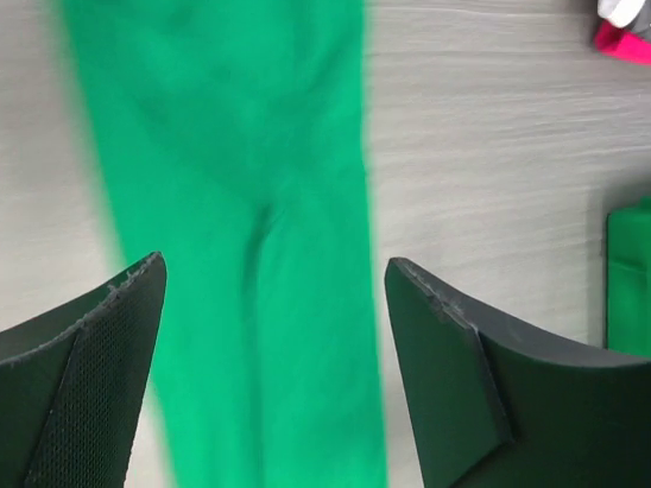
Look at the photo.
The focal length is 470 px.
The forward offset of the green cloth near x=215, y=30 from the gripper's fingertips along the gripper's pointing direction is 8.4 inches.
The green cloth lies to the gripper's left.
